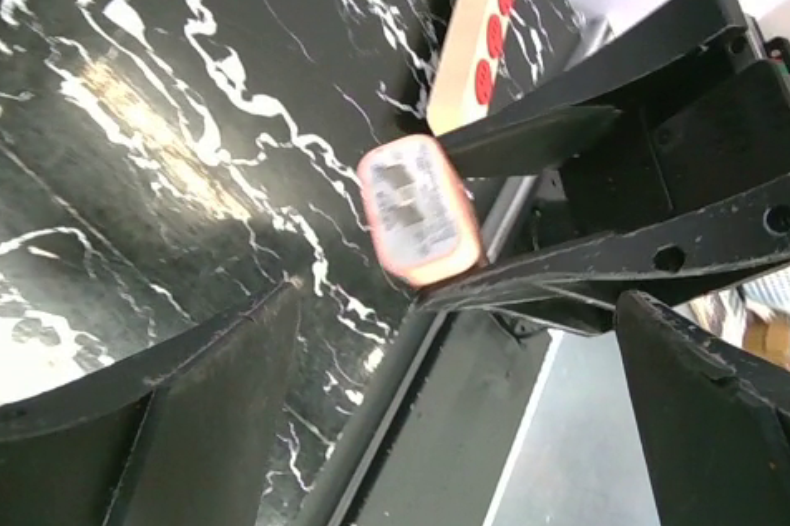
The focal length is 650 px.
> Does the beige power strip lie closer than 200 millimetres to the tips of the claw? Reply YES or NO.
NO
